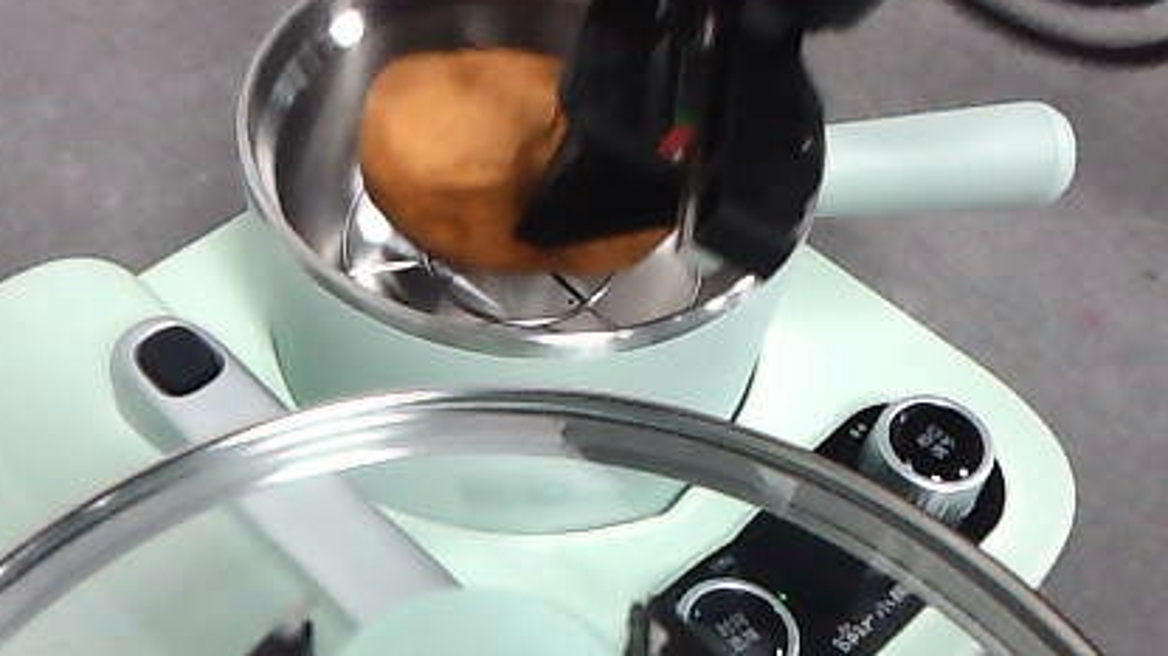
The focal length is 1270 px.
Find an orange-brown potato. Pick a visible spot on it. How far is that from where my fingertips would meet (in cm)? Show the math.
Where the fingertips would meet: pixel (484, 651), depth ≈ 12.3 cm
Orange-brown potato: pixel (462, 130), depth ≈ 34.0 cm
Ahead = object depth - fingertip depth = 34.0 - 12.3 = 21.7 cm
Right of the fingertips ≈ -0.4 cm
Down from the fingertips ≈ -8.7 cm
Distance = sqrt(ahead^2 + right^2 + down^2) = sqrt(21.7^2 + (-0.4)^2 + (-8.7)^2) = 23.4 cm
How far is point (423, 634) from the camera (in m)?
0.110
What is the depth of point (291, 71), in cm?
36.4
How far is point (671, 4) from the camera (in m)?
0.293
